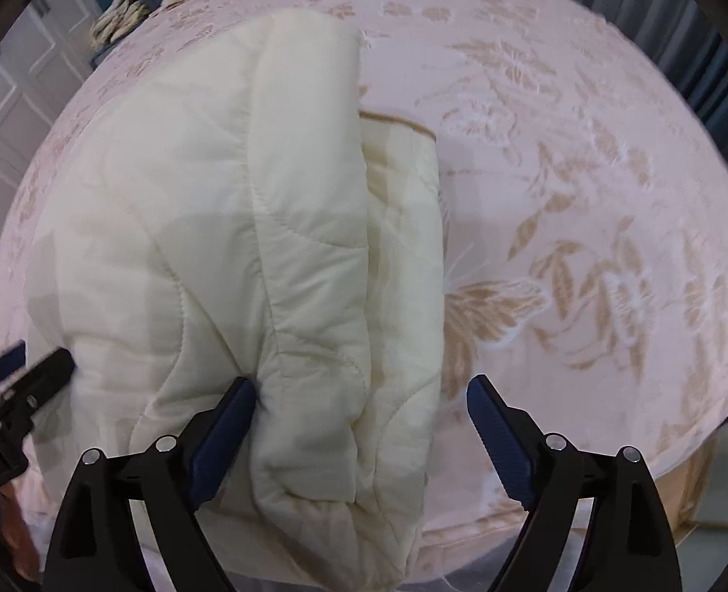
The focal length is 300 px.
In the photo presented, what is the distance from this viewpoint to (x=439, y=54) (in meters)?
0.256

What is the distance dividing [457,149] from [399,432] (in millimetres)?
202

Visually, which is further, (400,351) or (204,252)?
(400,351)

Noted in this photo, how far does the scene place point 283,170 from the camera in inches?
3.59

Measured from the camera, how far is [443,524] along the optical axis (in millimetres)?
135

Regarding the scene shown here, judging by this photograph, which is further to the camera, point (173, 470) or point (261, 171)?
point (261, 171)

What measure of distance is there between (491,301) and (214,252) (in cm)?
14.9

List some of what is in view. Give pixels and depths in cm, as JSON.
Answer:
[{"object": "garment", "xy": [245, 247], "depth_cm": 9.5}, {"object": "bedspread", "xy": [578, 218], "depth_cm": 18.1}]

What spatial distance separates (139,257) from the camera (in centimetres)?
8.7

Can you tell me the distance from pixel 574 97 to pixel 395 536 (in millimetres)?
436

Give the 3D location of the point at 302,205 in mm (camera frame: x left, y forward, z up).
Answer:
(20, 93, 30)

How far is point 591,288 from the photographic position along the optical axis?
0.536 feet

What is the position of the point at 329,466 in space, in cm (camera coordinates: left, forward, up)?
(1.3, 10.0, -6.4)

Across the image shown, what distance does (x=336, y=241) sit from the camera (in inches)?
3.87

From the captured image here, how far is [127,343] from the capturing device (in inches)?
3.39

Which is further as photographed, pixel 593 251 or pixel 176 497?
pixel 593 251

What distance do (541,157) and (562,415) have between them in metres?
0.199

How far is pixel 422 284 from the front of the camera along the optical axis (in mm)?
119
